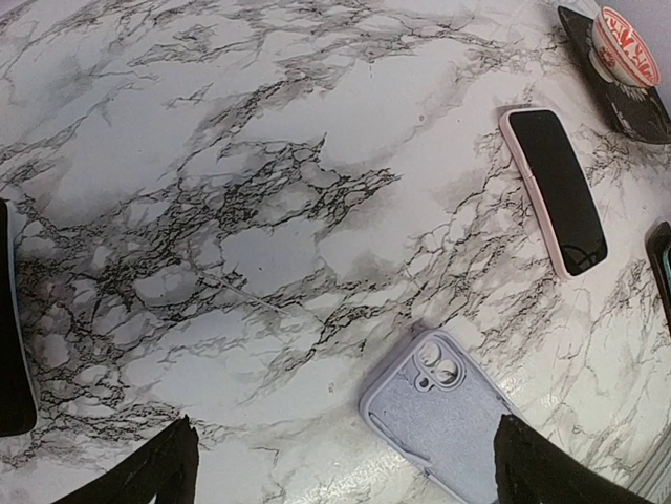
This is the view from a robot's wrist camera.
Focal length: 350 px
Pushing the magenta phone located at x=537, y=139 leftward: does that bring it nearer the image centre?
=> Yes.
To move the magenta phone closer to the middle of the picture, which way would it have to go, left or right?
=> Left.
